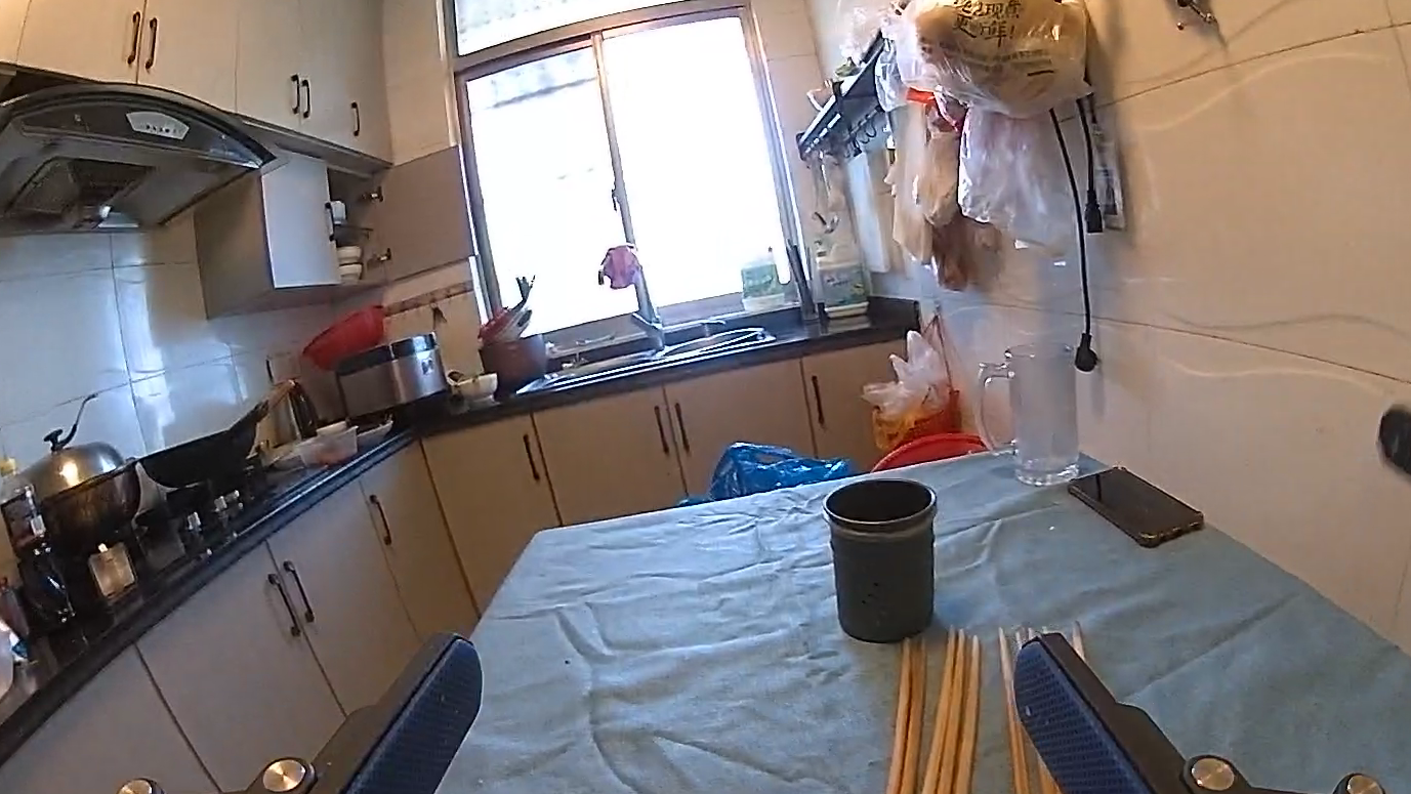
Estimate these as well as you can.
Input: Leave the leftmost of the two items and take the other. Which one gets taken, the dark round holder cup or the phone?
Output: the phone
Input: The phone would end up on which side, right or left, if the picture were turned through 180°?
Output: left
